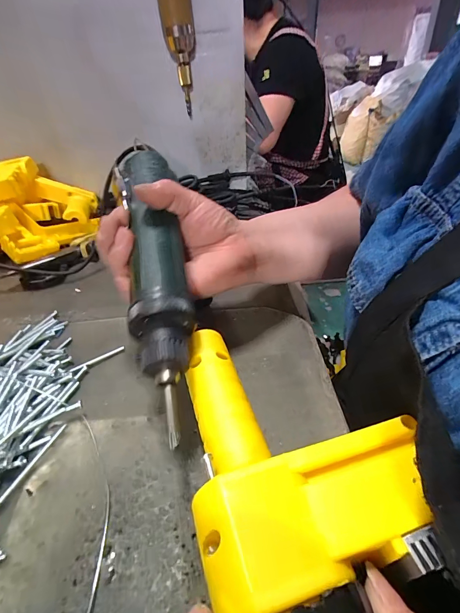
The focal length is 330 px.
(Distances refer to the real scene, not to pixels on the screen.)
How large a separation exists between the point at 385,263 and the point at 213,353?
116 mm

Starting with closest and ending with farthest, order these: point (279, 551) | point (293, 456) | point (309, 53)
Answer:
point (279, 551)
point (293, 456)
point (309, 53)

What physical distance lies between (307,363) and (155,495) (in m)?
0.14

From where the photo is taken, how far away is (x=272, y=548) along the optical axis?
0.406ft

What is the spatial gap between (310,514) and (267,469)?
2.3 centimetres

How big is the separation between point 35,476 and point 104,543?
6.8 cm

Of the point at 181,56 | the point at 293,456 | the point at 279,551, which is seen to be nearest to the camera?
the point at 279,551

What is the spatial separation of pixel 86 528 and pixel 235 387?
0.11 meters

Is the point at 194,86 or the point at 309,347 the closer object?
the point at 309,347

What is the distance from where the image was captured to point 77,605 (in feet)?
0.48

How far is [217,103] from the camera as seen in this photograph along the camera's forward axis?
1.809 feet

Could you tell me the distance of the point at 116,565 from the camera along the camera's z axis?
0.515 ft

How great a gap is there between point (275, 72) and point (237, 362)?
109.2cm

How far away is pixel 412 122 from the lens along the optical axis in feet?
0.70

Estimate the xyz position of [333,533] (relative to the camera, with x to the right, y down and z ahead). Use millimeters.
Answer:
(41, 89, 129)

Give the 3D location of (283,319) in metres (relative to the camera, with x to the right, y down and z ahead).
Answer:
(0.050, 0.013, 0.308)

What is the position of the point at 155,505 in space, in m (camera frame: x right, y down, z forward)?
(-0.041, 0.110, 0.181)

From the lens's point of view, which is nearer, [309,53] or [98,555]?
[98,555]

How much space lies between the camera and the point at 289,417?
8.92 inches

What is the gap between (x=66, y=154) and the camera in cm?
67.7

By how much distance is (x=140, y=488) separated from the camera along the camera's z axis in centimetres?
18.8

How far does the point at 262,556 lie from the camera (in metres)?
0.12
